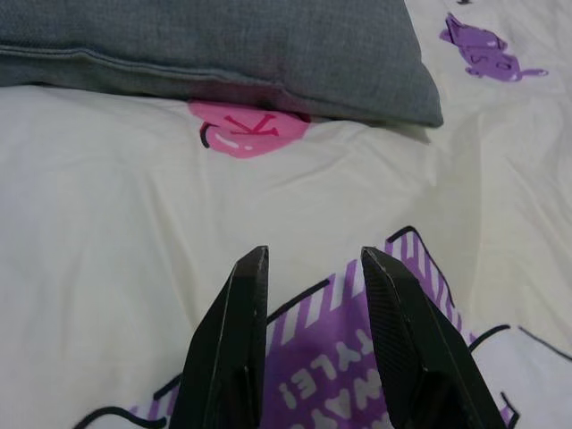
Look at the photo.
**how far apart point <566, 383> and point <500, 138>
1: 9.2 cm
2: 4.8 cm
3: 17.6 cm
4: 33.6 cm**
3: 17.6 cm

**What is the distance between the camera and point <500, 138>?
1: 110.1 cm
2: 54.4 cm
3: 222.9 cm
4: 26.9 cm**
4: 26.9 cm

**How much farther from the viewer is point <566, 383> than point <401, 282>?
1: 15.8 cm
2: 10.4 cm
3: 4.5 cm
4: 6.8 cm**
4: 6.8 cm

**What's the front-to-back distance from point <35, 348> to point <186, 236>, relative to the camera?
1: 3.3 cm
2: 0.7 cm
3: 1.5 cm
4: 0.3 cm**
1: 3.3 cm

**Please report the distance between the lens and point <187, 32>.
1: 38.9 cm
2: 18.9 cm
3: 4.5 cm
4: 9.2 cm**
2: 18.9 cm

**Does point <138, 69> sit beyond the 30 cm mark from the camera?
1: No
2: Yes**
1: No

